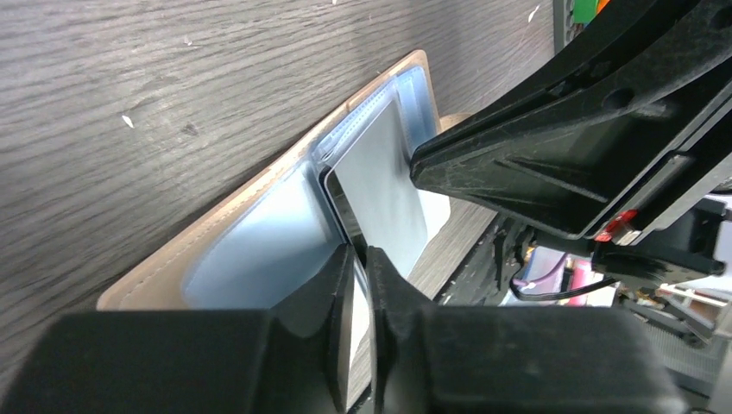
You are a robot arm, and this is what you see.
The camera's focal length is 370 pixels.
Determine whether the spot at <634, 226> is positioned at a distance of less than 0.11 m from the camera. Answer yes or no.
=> No
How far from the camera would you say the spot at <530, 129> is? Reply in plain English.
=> From the lens, the spot at <530, 129> is about 14.2 cm away.
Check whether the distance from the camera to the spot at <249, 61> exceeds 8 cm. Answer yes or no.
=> Yes
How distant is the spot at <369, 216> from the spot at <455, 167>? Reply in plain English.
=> The straight-line distance between the spot at <455, 167> and the spot at <369, 216> is 4.2 cm.
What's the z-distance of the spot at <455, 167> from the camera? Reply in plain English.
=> In this image, the depth of the spot at <455, 167> is roughly 15.7 cm.
